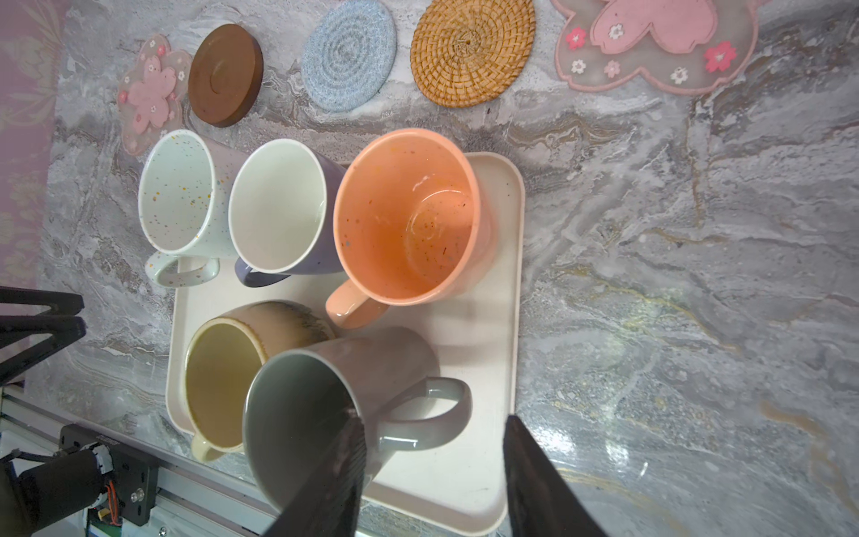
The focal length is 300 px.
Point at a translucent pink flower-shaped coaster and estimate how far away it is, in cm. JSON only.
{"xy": [153, 86], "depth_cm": 40.6}
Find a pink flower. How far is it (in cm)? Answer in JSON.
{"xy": [720, 54], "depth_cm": 19.6}
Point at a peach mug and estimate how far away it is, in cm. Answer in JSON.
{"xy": [413, 215], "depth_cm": 25.2}
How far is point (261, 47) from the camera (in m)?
0.345
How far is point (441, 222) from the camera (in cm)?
24.5
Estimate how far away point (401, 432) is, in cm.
14.9
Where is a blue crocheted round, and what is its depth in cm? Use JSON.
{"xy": [350, 47], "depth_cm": 29.7}
